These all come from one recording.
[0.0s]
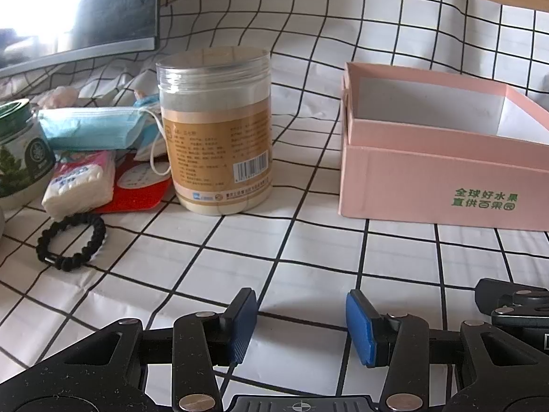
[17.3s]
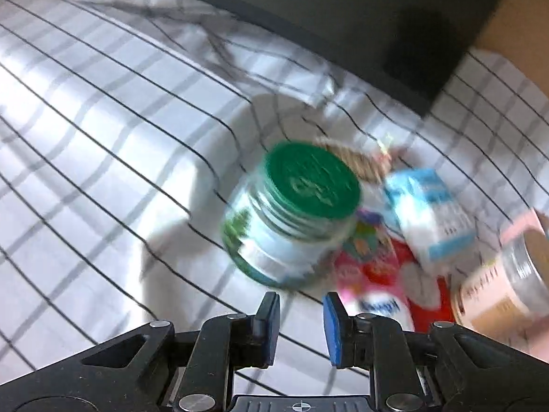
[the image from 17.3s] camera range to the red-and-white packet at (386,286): 24.0 cm.
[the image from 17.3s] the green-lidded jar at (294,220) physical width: 9.4 cm.
